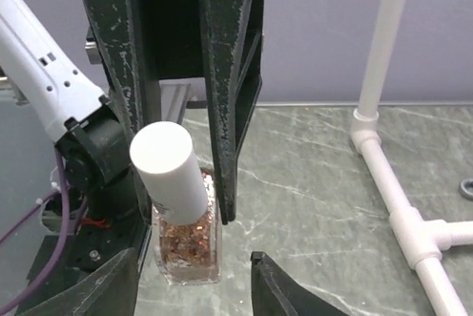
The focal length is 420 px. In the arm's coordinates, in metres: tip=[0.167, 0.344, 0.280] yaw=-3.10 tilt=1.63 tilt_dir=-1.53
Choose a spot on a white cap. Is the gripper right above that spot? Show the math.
White cap: at (162, 150)
Going straight down, the gripper lands at: (191, 258)
Offset right in the image ≈ 0.000 m
Offset up in the image ≈ -0.011 m (as if seen from straight overhead; perspective puts the point's pixel above the landing spot)
Image right, in the arm's axes = (cos(yaw), sin(yaw)) = (cos(-3.10), sin(-3.10)) = (-0.999, -0.042)
Image up, in the arm's axes = (-sin(yaw), cos(yaw)) = (0.042, -0.999)
Move = offset right × image right + offset up × image up = 0.000 × (-0.999, -0.042) + (-0.011) × (0.042, -0.999) = (0.000, 0.011) m
Goal = tip + move = (0.167, 0.344) + (0.000, 0.011) = (0.167, 0.355) m
Distance to move = √(0.000² + 0.011²) = 0.011 m
Lined up (within 0.02 m)? 0.011 < 0.02, so yes
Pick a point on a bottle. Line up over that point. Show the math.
Bottle: at (178, 183)
Going straight down, the gripper lands at: (191, 258)
Offset right in the image ≈ 0.002 m
Offset up in the image ≈ -0.013 m (as if seen from straight overhead; perspective puts the point's pixel above the landing spot)
Image right, in the arm's axes = (cos(yaw), sin(yaw)) = (cos(-3.10), sin(-3.10)) = (-0.999, -0.042)
Image up, in the arm's axes = (-sin(yaw), cos(yaw)) = (0.042, -0.999)
Move = offset right × image right + offset up × image up = 0.002 × (-0.999, -0.042) + (-0.013) × (0.042, -0.999) = (-0.003, 0.013) m
Goal = tip + move = (0.167, 0.344) + (-0.003, 0.013) = (0.164, 0.357) m
Distance to move = √((-0.003)² + 0.013²) = 0.013 m
Lined up before the move (within 0.02 m)? 0.013 < 0.02, so yes
